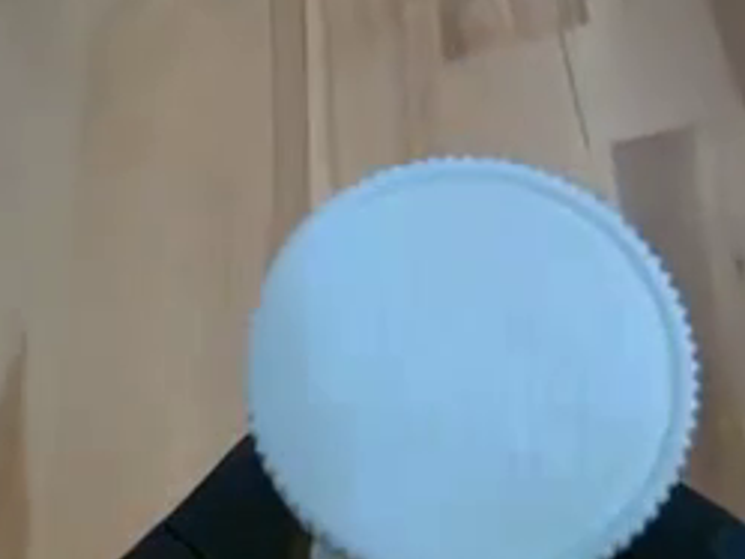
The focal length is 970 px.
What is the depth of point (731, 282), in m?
0.230
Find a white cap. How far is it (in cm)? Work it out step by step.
Pixel: (471, 345)
Endpoints: (275, 484), (662, 276)
Apparent size = √((662 - 275)² + (484 - 276)²) = 439 px
True size ≈ 2.8 cm
Depth = focal length × true size / apparent size = 970 × 2.8 / 439 = 6.2 cm
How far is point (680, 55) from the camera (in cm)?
25.7
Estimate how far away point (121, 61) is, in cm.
34.8
